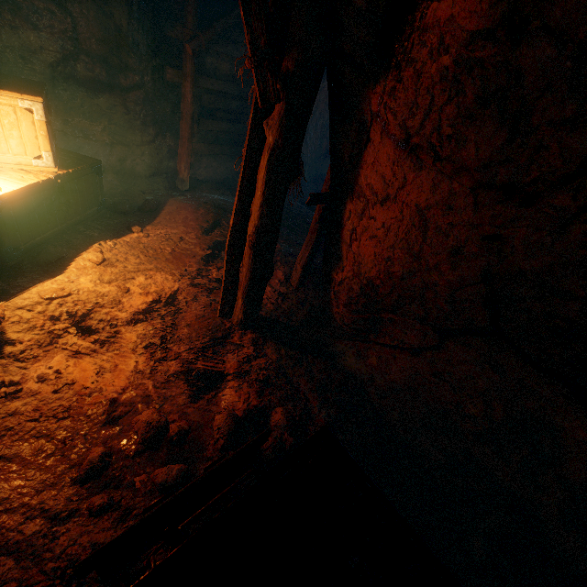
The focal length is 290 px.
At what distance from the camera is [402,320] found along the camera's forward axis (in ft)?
9.86

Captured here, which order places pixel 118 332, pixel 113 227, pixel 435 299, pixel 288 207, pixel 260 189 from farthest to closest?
pixel 288 207 > pixel 113 227 > pixel 118 332 > pixel 260 189 > pixel 435 299

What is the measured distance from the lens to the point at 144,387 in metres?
3.04

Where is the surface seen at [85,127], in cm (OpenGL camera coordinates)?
(-410, 328, -579)

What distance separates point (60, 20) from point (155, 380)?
5834 mm

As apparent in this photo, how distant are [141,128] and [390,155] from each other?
20.7 ft

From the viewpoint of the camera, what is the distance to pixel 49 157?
3.92 meters

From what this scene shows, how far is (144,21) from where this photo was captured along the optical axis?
5.23 m

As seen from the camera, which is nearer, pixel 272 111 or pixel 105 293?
pixel 272 111

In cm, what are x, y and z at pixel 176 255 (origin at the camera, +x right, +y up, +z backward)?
(-203, 66, -509)

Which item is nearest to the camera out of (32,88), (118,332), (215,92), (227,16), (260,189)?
(260,189)

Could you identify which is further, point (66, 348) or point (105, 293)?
point (105, 293)

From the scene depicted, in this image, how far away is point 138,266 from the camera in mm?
4445

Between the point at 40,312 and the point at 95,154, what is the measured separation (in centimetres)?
454

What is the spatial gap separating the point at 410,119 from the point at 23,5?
5996mm

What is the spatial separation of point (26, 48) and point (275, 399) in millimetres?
6488

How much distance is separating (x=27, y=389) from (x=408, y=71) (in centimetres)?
418

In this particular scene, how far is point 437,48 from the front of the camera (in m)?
1.82

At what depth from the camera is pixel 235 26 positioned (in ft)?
20.0

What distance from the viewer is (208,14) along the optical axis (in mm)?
5883

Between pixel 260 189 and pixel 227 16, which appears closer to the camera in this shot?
pixel 260 189

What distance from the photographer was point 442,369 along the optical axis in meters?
2.83

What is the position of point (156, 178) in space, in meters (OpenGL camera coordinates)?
(-3.39, 2.84, -7.25)
